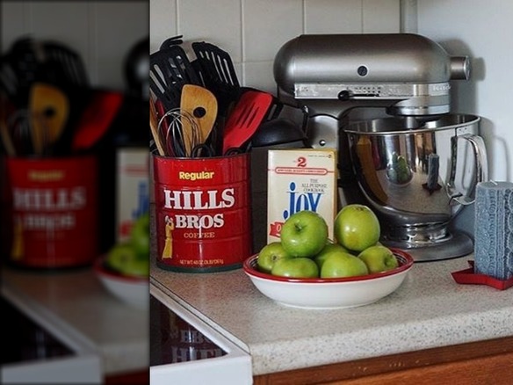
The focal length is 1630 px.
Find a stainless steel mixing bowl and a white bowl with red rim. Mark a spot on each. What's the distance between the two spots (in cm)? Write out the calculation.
Stainless steel mixing bowl: pixel (417, 170), depth ≈ 256.3 cm
White bowl with red rim: pixel (330, 286), depth ≈ 249.1 cm
Offset across the image ≈ 22.3 cm
Depth offset = 256.3 - 249.1 = 7.2 cm
Total distance = √(offset across the image² + depth offset²) = √(22.3² + 7.2²) = 23.4 cm
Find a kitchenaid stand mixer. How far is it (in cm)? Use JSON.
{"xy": [388, 130], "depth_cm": 253.6}
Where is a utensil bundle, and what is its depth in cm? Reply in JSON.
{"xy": [202, 103], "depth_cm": 238.6}
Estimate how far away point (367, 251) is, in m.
2.52
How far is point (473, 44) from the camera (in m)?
2.52
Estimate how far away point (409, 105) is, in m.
2.51
